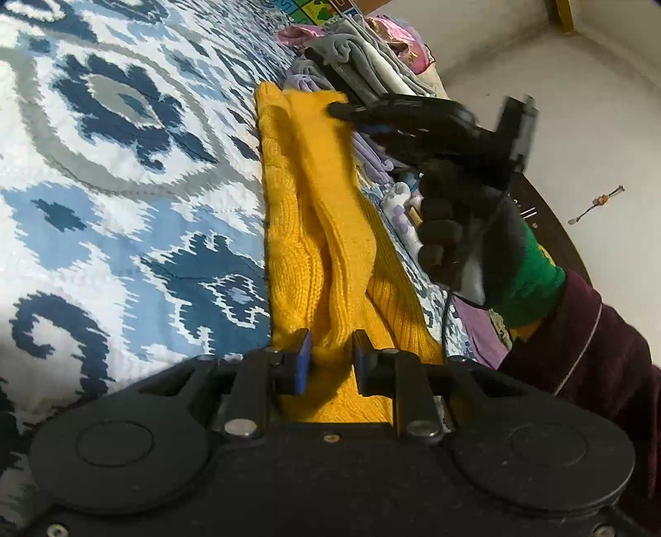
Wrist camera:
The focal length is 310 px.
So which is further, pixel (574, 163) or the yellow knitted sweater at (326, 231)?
Pixel (574, 163).
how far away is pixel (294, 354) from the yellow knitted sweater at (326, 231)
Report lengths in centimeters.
10.1 cm.
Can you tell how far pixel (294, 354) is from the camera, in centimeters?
10.4 cm.
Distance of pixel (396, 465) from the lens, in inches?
1.9 in.
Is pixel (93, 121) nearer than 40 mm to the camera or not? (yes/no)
No.
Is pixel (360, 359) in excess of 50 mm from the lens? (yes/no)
Yes.
